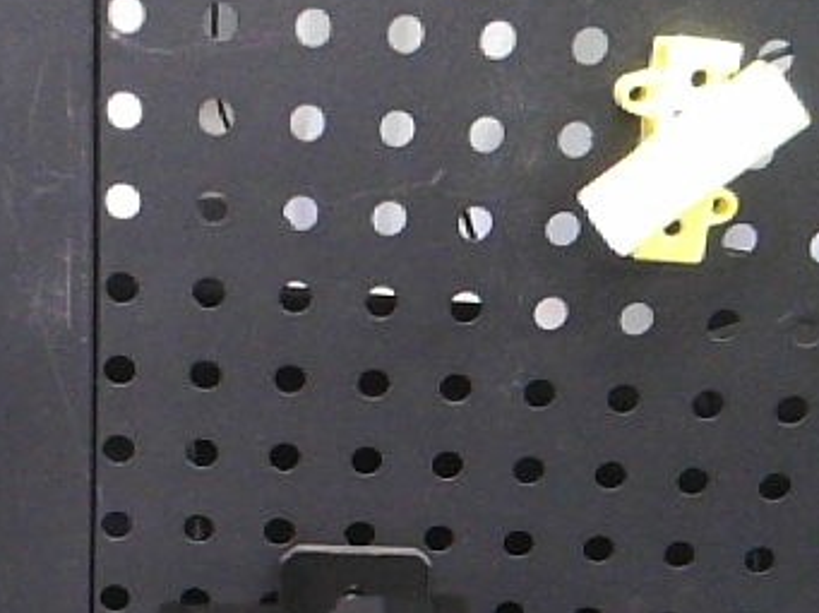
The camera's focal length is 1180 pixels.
**Question:** Assuming grippers parked at each side edge of the image and the closer one picks things up, will the left gripper pick up the white bar handle?
[A] yes [B] no
**Answer:** B

**Question:** To keep a napkin apart from the white bar handle, which side of the photo, right or left, should it be placed on?
[A] left [B] right
**Answer:** A

